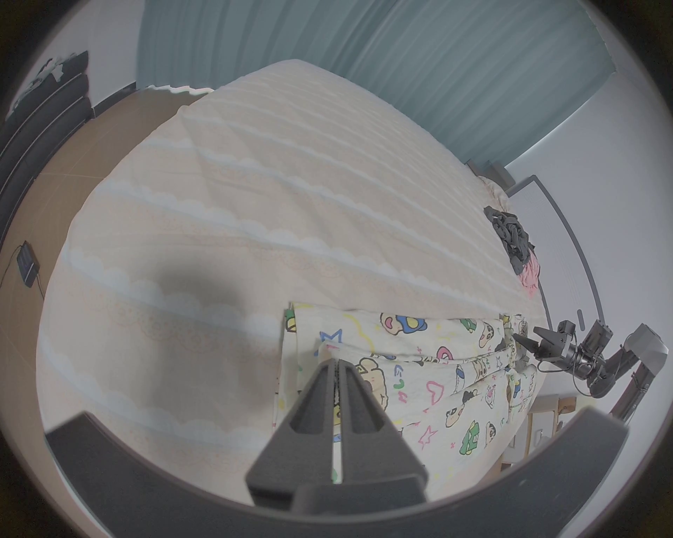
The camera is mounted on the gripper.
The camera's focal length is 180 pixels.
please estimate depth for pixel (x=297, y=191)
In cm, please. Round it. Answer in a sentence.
It's roughly 19 cm from the lens.

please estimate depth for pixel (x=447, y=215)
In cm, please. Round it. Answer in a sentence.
It's roughly 36 cm from the lens.

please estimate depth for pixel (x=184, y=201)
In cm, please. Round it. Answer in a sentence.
It's roughly 13 cm from the lens.

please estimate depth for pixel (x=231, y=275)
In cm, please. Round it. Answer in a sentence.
It's roughly 13 cm from the lens.

